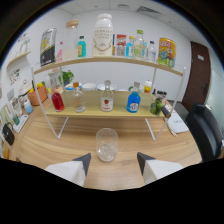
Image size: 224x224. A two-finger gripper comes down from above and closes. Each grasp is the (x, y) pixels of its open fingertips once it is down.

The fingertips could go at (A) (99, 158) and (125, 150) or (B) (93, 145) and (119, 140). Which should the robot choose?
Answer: B

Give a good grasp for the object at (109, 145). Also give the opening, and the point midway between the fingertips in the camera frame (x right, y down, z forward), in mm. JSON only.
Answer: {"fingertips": [[93, 141], [120, 140]], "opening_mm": 81, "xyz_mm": [-16, 87, 254]}

